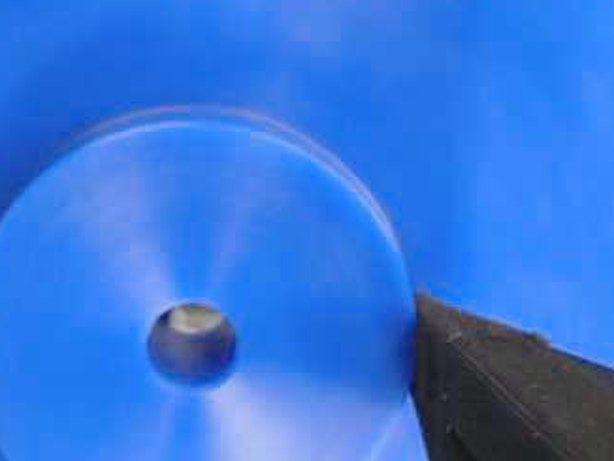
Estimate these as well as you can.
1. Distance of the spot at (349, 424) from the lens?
Approx. 0.168 metres
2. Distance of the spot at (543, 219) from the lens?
Approx. 0.178 metres
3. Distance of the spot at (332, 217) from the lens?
Approx. 0.163 metres
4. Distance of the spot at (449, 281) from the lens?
Approx. 0.179 metres
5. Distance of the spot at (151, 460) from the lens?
Approx. 0.168 metres
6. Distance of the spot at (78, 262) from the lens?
Approx. 0.162 metres
